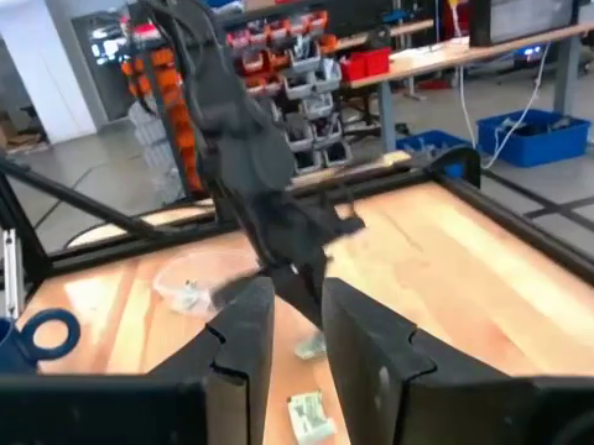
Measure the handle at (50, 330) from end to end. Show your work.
True size ≈ 6.1 cm
Edge pixels: (41, 311), (63, 355)
Size in pixels = √((63 − 41)² + (355 − 311)²) = 49 px
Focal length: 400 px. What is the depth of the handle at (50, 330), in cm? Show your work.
Distance = focal length × true size / size in pixels = 400 × 6.1 / 49 = 49.8 cm
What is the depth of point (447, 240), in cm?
54.3
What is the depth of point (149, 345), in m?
0.491
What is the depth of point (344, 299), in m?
0.089
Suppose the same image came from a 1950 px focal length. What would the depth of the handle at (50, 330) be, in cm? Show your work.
Distance = focal length × true size / size in pixels = 1950 × 6.1 / 49 = 242.8 cm
